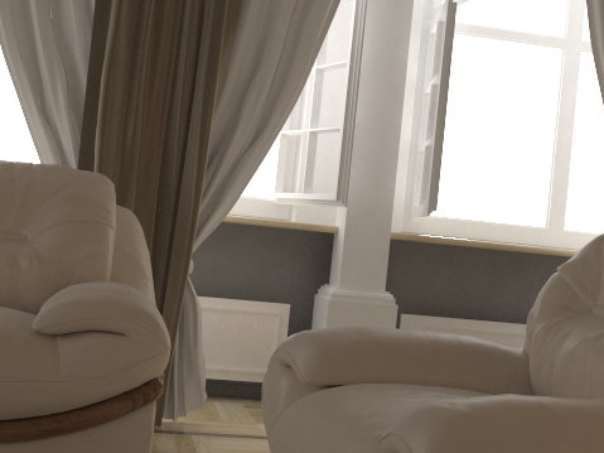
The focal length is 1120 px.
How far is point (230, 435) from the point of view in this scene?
4.09m

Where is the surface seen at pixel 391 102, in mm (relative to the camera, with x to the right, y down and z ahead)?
(381, -525, 4729)

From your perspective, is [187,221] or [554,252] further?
[554,252]

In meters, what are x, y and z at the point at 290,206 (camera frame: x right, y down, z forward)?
(-0.05, -0.09, 5.15)

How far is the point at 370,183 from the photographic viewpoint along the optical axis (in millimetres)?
4718

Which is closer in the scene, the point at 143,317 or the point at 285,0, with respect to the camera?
the point at 143,317

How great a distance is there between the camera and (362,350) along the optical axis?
2371mm

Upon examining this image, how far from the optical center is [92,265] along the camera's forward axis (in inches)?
132

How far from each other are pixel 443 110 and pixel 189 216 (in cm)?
118

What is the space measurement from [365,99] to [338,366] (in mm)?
2530

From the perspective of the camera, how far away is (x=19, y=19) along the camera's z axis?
4145 millimetres

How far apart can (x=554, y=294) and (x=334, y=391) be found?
0.56 meters

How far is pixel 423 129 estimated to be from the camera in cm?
520

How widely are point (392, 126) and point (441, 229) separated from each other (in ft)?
2.44

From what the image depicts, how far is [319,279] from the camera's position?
199 inches

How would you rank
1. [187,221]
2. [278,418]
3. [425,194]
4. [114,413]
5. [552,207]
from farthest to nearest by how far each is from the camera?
[552,207], [425,194], [187,221], [114,413], [278,418]

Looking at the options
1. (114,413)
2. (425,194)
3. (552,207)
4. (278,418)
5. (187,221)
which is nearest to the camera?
(278,418)

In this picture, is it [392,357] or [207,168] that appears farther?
[207,168]

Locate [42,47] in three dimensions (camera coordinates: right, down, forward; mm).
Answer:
(-944, -652, 4096)

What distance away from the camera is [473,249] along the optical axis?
5.19 meters

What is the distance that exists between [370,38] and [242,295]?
1.27m

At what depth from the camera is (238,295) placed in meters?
4.99

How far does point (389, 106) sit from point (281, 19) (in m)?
0.71
